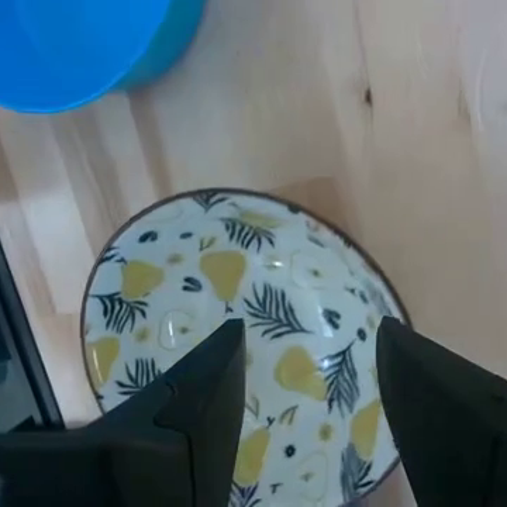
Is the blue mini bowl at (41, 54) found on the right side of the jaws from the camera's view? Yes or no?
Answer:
no
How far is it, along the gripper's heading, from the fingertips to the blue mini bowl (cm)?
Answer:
12.4 centimeters forward.
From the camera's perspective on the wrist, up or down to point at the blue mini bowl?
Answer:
Go up to aim at the blue mini bowl.
